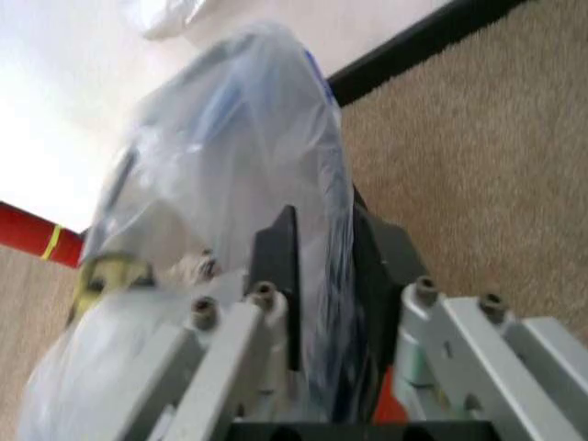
Q: Which is more close to camera, pixel 485,31 or pixel 586,147? Use a full sentence.
A: Of pixel 485,31 and pixel 586,147, the shallower in depth is pixel 586,147.
Q: Estimate the true distance between pixel 587,159 and pixel 104,126. Use a full sentence.
A: Measured point to point, pixel 587,159 and pixel 104,126 are 26.5 inches apart.
Q: which one is more distant pixel 33,244 or pixel 104,126
Use a full sentence.
A: Given pixel 33,244 and pixel 104,126, the farther one from the lens is pixel 33,244.
Q: Distance of pixel 392,149 from camera < 10 inches? Reply YES or NO.
A: NO
Q: Camera distance of pixel 97,89? Use a full sentence.
A: Pixel 97,89 is at a depth of 18.3 inches.
Q: For this image, determine the depth of pixel 587,159. Use a full sentence.
A: The range from the camera to pixel 587,159 is 11.7 inches.
